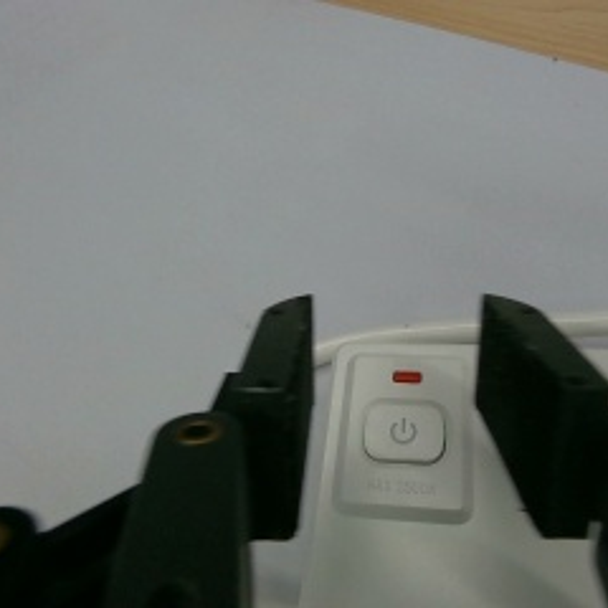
How far should the jaws open to grab the power button at [404, 424]?
Answer:
0.017 m
Distance from the power button at [404, 424] to the white power strip at [426, 540]?
Answer:
0.024 m
